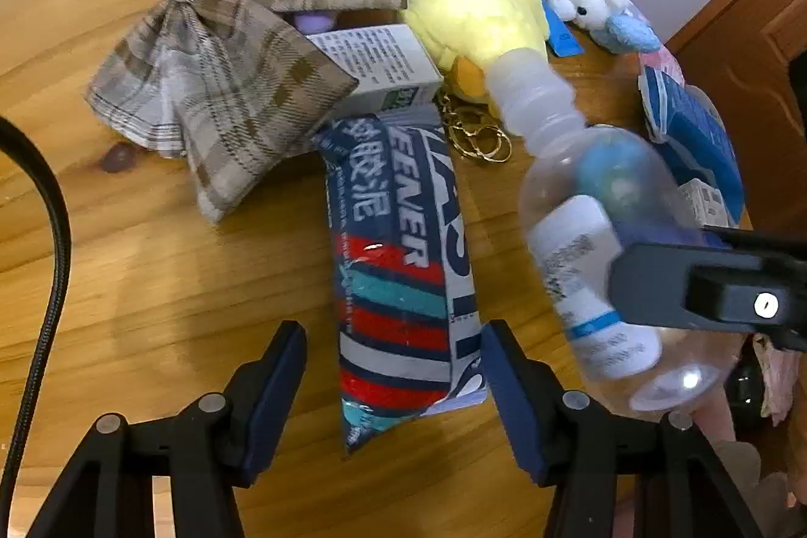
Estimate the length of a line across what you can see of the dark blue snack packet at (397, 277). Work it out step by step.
Real size ~ 4.2 cm
Edge pixels: (334, 284), (470, 269)
Size in the image = sqrt((470 - 334)**2 + (284 - 269)**2) = 137 px
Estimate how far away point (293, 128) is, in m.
0.111
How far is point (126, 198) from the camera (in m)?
0.123
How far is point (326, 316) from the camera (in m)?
0.130
